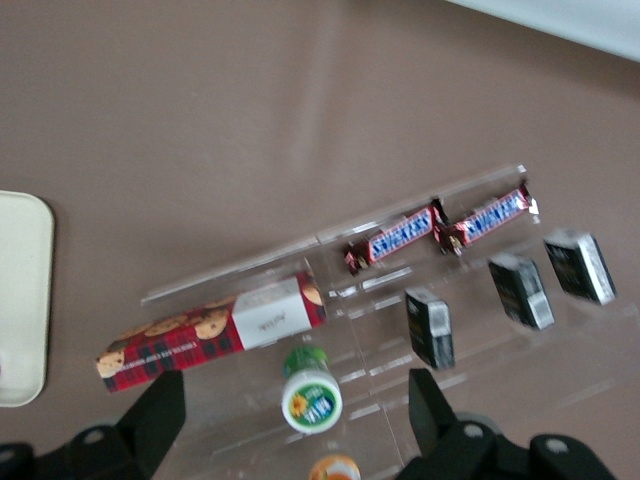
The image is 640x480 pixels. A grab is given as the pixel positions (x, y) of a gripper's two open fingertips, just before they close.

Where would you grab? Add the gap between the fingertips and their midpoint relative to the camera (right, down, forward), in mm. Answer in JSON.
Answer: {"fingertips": [[204, 294], [224, 368]], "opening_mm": 88, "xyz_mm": [-121, 101, 426]}

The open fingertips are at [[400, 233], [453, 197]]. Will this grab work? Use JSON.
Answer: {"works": false, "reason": "finger_hits_object"}

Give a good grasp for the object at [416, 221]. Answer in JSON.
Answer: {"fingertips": [[428, 191], [439, 258]]}

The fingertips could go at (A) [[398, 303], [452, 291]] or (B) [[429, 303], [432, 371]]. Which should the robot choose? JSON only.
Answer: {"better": "A", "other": "finger_hits_object"}

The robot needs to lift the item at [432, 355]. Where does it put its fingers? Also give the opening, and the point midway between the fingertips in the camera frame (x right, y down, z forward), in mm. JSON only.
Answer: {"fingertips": [[403, 329], [456, 330]], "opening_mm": 61, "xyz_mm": [115, 98, 419]}

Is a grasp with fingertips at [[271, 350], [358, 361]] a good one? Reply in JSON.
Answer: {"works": false, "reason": "slips"}

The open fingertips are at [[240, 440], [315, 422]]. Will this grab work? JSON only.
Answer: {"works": false, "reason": "finger_hits_object"}

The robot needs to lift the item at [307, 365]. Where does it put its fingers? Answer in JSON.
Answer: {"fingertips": [[271, 396], [347, 382]]}

